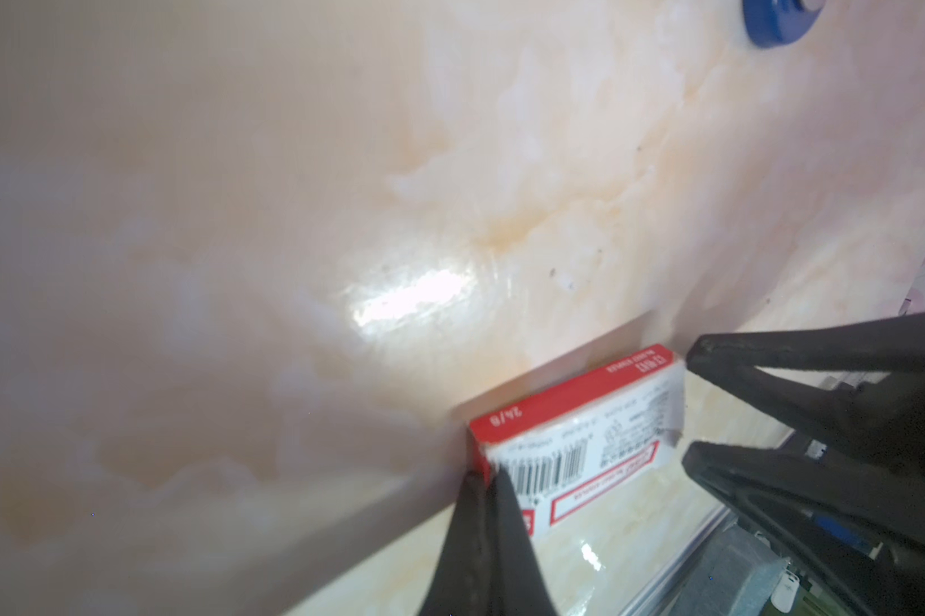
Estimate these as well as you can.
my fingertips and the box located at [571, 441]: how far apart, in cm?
~2.6 centimetres
